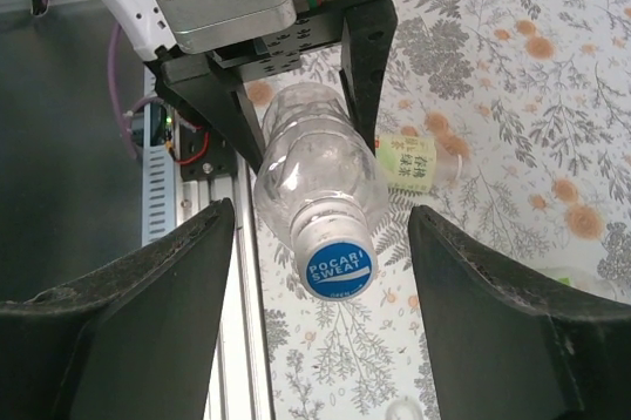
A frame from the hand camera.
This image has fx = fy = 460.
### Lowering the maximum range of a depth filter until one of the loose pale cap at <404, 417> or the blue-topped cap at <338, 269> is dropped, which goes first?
The loose pale cap

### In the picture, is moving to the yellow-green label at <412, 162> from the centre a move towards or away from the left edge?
Away from

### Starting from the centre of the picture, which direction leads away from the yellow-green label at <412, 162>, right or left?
Left

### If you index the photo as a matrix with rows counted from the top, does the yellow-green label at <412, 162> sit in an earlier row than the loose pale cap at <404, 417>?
Yes

